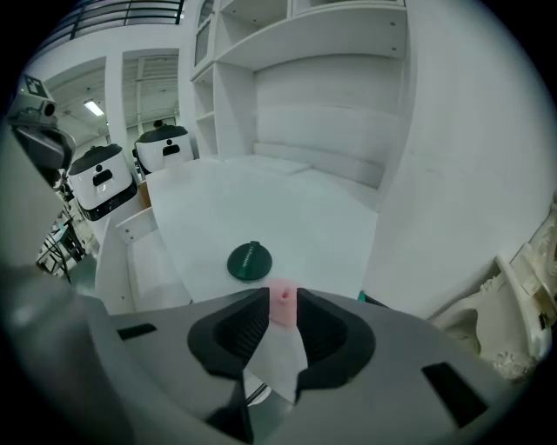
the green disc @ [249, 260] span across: 2.1 inches
